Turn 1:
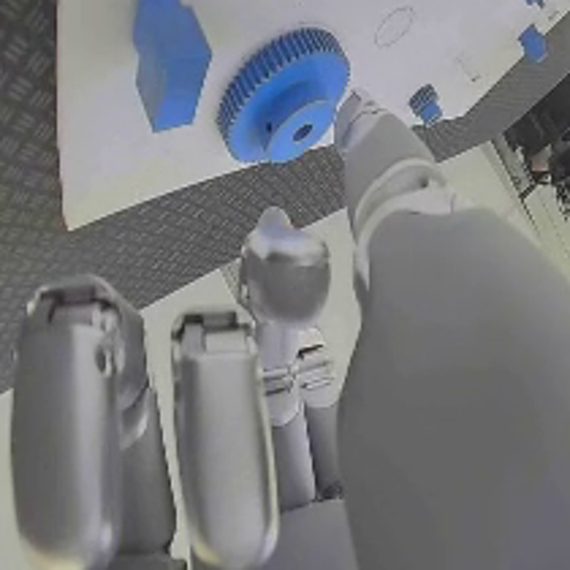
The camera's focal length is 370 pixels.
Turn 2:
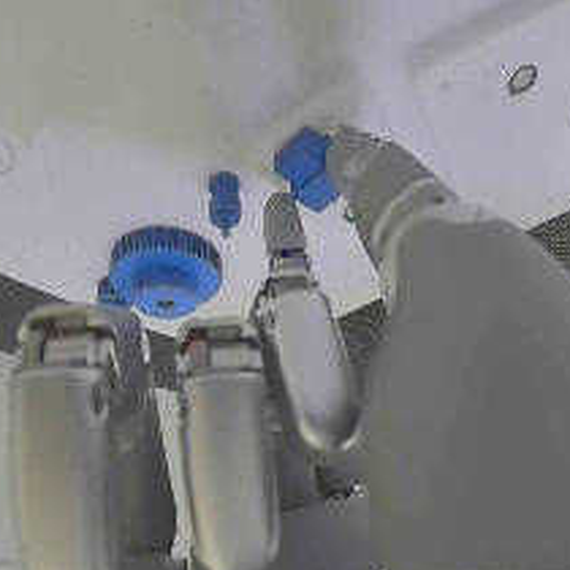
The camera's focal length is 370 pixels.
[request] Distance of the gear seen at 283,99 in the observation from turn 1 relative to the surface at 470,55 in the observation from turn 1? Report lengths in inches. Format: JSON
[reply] {"value_in": 7.4}
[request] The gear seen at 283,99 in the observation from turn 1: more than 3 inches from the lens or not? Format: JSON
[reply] {"value": true}
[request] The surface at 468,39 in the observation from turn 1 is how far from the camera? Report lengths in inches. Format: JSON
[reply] {"value_in": 8.2}
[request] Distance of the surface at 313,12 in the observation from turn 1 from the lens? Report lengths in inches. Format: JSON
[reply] {"value_in": 4.9}
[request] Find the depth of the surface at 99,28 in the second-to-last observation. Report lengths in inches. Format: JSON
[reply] {"value_in": 3.3}
